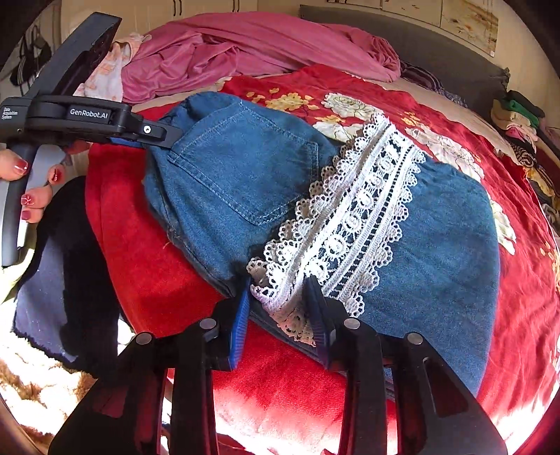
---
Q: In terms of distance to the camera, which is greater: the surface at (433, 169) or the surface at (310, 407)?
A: surface at (433, 169)
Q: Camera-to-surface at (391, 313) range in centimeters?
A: 10.4
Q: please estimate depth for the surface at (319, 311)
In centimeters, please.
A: 8.5
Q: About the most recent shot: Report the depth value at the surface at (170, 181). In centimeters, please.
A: 13.8
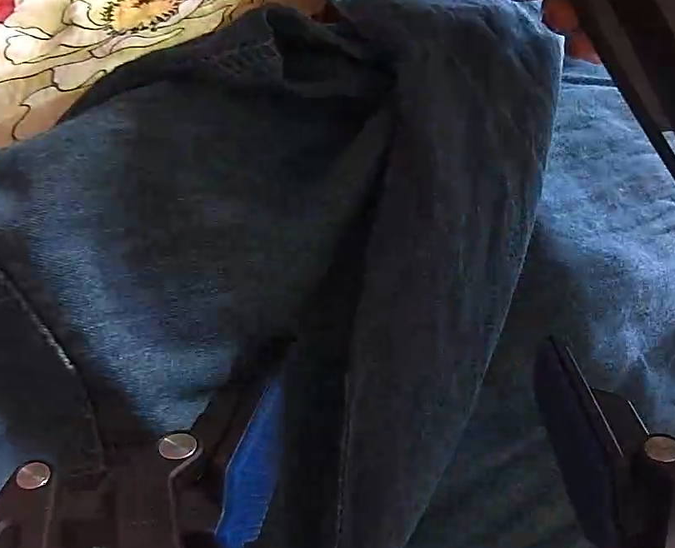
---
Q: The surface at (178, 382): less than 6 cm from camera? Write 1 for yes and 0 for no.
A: 0
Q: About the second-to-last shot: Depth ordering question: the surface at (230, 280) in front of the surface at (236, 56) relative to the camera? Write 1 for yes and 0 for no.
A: 1
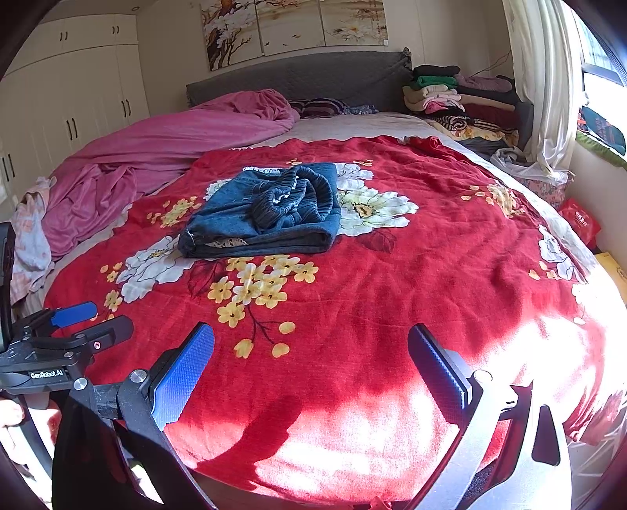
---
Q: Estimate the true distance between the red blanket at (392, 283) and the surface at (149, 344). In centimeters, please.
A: 23.6
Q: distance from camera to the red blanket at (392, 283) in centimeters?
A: 20.4
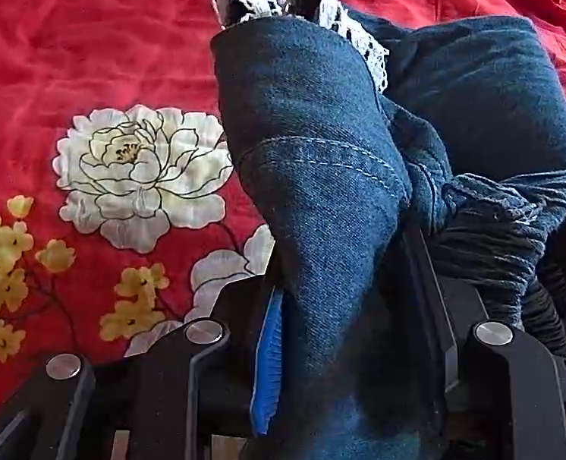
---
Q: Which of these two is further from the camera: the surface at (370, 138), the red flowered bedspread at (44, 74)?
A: red flowered bedspread at (44, 74)
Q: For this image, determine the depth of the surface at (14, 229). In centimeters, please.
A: 23.4
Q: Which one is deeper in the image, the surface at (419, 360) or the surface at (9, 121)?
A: surface at (9, 121)
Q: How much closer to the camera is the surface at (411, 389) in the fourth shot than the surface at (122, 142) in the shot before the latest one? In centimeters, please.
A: 45.2
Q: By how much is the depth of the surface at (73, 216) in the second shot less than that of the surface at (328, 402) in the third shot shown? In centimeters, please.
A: 3.6
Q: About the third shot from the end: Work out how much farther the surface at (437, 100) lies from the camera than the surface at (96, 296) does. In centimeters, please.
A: 3.2
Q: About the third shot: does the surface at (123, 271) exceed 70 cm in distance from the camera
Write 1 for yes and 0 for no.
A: 0
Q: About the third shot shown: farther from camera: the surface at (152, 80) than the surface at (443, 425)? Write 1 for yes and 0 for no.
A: 1
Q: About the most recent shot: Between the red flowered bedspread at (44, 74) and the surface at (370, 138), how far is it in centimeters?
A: 31.8
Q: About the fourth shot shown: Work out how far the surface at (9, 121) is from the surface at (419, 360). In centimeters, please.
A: 29.3
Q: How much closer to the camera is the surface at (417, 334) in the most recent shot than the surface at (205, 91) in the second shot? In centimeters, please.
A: 3.6
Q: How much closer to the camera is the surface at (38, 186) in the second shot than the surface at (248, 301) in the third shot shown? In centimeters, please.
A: 11.1
